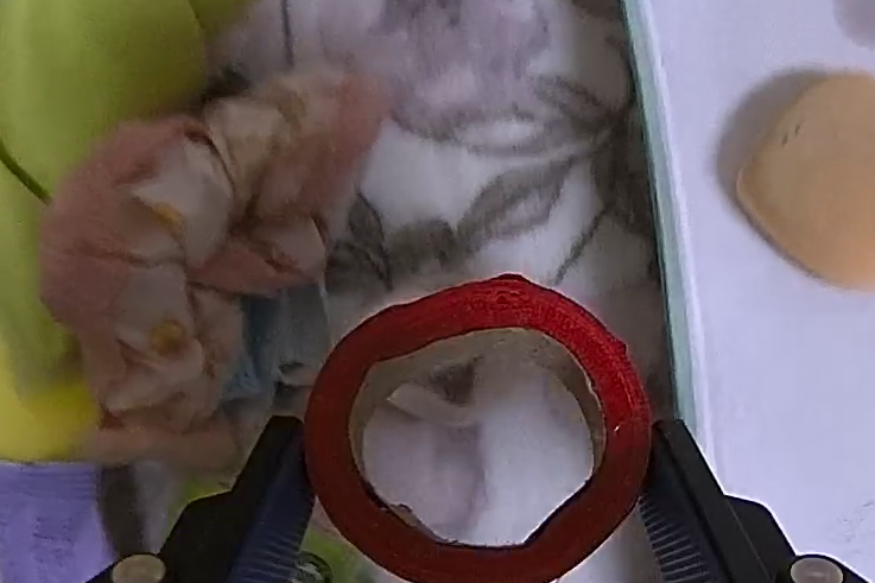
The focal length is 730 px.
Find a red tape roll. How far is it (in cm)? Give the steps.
Position in the image: (398, 343)
Edges: (316, 495), (644, 391)
Apparent span = sqrt((644 - 316)^2 + (495 - 391)^2) = 344 px
True span: about 5.4 cm
Depth = focal length * true span / apparent span = 730 * 5.4 / 344 = 11.5 cm
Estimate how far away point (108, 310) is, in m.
0.128
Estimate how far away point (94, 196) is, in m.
0.126
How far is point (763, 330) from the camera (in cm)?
15.3
